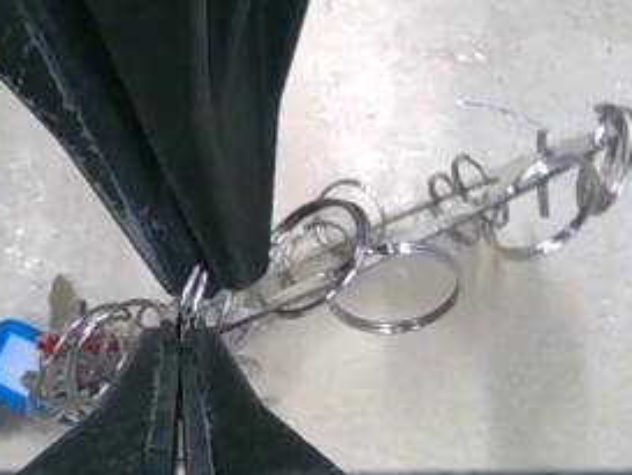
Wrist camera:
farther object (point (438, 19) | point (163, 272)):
Point (438, 19).
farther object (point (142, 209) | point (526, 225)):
Point (526, 225).
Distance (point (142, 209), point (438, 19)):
20.5 centimetres.
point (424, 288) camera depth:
29.9 centimetres.
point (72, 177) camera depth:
31.7 centimetres.
